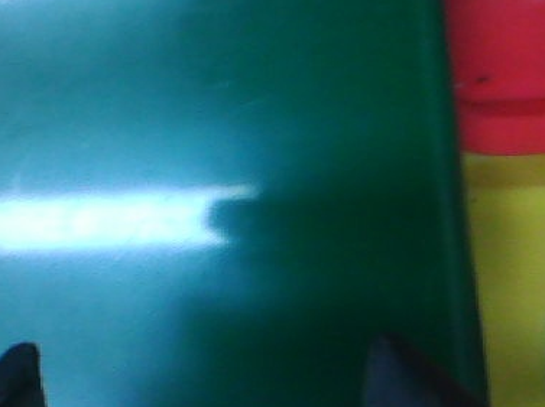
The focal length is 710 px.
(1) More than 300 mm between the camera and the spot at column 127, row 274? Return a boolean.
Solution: false
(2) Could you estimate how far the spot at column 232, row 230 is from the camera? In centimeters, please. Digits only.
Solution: 22.0
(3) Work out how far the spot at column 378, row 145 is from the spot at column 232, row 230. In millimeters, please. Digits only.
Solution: 52
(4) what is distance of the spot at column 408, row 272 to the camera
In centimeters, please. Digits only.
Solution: 22.1
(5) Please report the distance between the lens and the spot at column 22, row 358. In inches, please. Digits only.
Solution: 4.0
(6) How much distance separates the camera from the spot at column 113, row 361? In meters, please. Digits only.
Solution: 0.219
